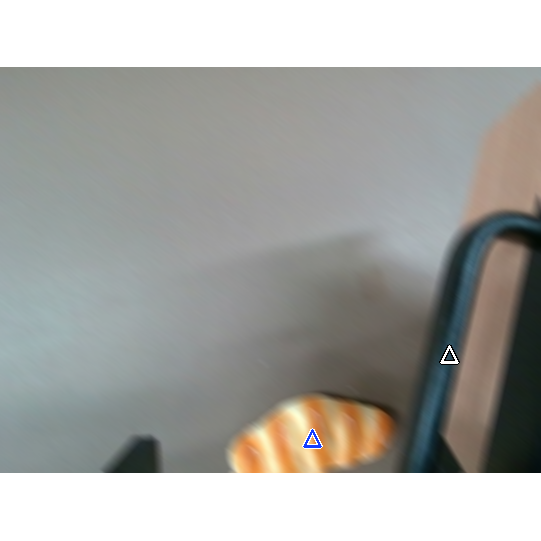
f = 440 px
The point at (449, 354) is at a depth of 12.0cm.
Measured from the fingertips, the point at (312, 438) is 19.3cm away.
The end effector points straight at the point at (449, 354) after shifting 4.8cm to the right and 3.9cm up.
